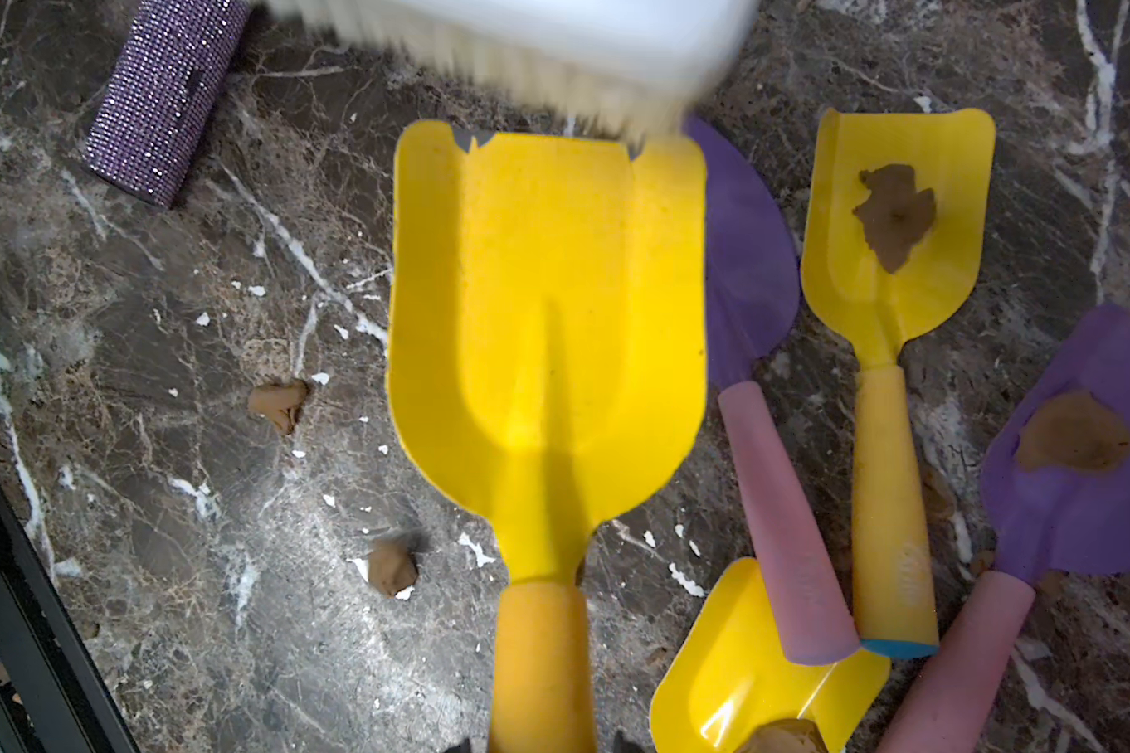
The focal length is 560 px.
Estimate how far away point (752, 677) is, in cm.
22.4
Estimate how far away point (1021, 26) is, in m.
0.24
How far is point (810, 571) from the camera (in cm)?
20.1
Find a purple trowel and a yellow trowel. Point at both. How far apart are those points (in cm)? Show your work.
Purple trowel: pixel (752, 264), depth ≈ 24.0 cm
Yellow trowel: pixel (902, 167), depth ≈ 23.1 cm
Difference in the image plane ≈ 6.8 cm
Depth difference = 24.0 − 23.1 = 0.9 cm
Total distance = √(difference in the image plane² + depth difference²) = √(6.8² + 0.9²) = 6.9 cm
